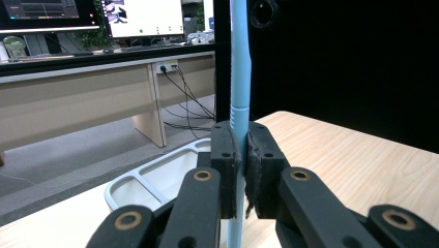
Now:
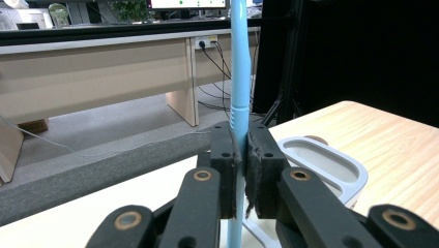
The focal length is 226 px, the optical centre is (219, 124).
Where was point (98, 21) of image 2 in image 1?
[58, 51]
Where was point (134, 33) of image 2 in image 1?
[94, 62]
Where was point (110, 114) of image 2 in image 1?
[74, 142]
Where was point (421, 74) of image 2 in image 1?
[346, 85]
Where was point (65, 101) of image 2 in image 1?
[24, 132]
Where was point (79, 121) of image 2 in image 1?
[40, 152]
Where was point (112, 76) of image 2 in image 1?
[74, 104]
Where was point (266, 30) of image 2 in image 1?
[220, 54]
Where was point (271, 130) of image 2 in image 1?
hidden
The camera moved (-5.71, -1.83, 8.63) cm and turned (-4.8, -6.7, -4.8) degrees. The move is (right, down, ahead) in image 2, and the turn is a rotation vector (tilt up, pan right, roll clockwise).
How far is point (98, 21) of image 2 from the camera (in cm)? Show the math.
In image 1: (58, 51)
Lens distortion: small
Corrected for the turn = (58, 51) rotated by (4.8, 6.7, 4.8) degrees = (98, 24)
Shift in y = 24 − 21 = 3 px, too small to triangulate
Depth ≈ 153.9 cm
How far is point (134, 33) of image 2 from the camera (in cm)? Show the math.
In image 1: (94, 62)
Lens distortion: small
Corrected for the turn = (94, 62) rotated by (4.8, 6.7, 4.8) degrees = (130, 36)
Shift in x = 130 − 134 = -4 px, too small to triangulate
Depth ≈ 87.1 cm
